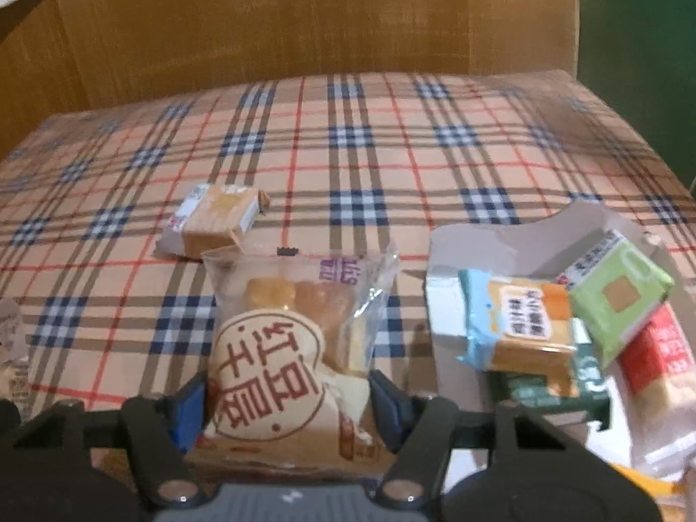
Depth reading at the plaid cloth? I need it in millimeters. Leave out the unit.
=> 299
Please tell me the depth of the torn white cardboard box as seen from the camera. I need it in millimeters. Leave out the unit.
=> 189
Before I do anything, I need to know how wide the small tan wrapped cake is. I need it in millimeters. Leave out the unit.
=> 60
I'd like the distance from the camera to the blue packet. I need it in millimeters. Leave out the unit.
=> 139
